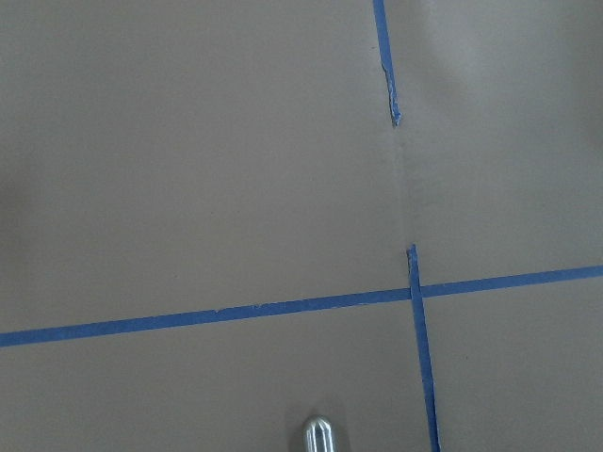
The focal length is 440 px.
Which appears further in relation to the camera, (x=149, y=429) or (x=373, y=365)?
(x=373, y=365)

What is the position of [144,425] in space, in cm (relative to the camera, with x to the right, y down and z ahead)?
(-11.8, 14.8, 32.9)

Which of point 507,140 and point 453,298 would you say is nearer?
point 453,298

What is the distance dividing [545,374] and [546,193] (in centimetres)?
16.1

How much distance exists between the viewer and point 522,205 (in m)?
0.40

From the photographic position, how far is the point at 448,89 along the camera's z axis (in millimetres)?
401

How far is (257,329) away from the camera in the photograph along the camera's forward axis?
1.148 feet

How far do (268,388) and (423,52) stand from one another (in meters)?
0.32

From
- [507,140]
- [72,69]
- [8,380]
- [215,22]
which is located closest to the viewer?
[8,380]

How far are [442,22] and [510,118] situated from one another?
110mm

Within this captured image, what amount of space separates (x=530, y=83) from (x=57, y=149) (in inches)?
16.61

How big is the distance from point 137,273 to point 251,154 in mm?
132

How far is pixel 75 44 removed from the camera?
0.36m

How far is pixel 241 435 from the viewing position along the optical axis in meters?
0.34

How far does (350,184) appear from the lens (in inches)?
14.82

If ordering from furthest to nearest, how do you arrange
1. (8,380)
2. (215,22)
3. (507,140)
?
(507,140) → (215,22) → (8,380)

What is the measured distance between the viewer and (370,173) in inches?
14.96

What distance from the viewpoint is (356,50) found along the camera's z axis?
0.39 m

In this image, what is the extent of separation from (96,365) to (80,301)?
0.05 meters

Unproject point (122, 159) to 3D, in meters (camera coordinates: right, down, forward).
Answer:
(-0.143, -0.055, 0.350)

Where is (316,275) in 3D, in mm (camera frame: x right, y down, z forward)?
(12, 39, 362)

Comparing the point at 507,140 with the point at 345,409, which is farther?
the point at 507,140

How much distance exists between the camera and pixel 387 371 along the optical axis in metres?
0.36
